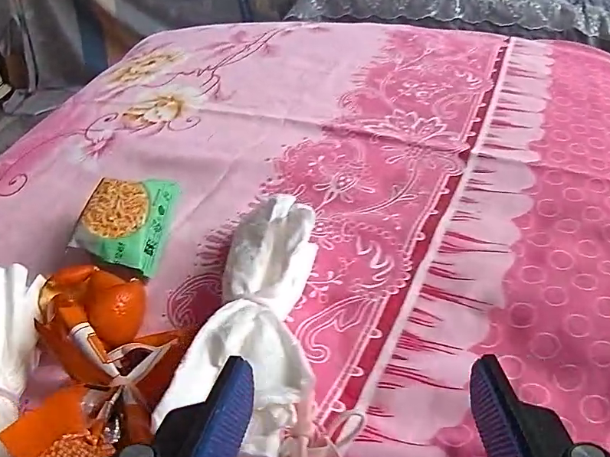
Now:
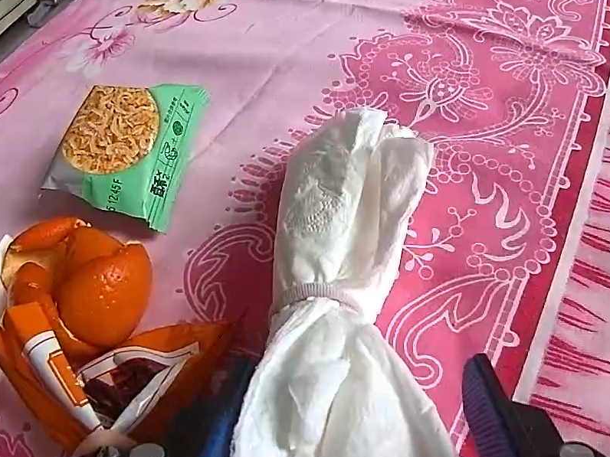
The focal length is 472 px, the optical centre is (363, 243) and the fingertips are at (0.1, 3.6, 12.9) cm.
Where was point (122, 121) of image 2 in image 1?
[123, 203]
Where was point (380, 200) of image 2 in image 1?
[283, 247]
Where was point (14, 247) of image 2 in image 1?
[50, 283]
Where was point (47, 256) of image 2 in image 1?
[72, 290]
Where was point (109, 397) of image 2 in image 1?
[121, 365]
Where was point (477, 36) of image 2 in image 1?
[372, 139]
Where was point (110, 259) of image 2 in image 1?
[123, 286]
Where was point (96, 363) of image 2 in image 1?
[110, 353]
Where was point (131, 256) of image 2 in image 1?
[136, 286]
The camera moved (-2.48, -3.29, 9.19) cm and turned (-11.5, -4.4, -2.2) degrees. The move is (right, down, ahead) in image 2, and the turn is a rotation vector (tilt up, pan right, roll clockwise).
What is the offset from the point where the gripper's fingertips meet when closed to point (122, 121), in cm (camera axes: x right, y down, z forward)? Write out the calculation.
In image 1: (123, 203)
Lens distortion: too large to triangulate
Estimated depth: about 18.3 cm
Right of the camera: about -10.6 cm
Down from the camera: about -5.4 cm
From the fingertips = (right, down, depth) - fingertips = (-10.6, -5.4, 18.3) - (0.1, 3.6, 12.9) = (-10.7, -9.0, 5.4) cm
Between the fingers? no
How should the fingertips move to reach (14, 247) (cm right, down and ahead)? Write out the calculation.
In image 1: (50, 283)
Lens distortion: large, but it has little effect on this depth
Without the rotation = (50, 283) rotated by (11.5, 4.4, 2.2) degrees = (99, 177)
Parallax in x = 99 - 14 = 85 px
Pixels from centre = 99 - 363 = -264 px
Depth = (focal length * move right - pixels from centre * move ahead) / parallax = (472 * (-2.48) - (-264) * 9.19) / 85 = (-1170.56 - (-2426.16)) / 85 = 1255.6 / 85 = 14.8 cm
Right of the camera: about -13.7 cm
Down from the camera: about 0.2 cm
From the fingertips = (right, down, depth) - fingertips = (-13.7, 0.2, 14.8) - (0.1, 3.6, 12.9) = (-13.8, -3.4, 1.9) cm
Between the fingers? no
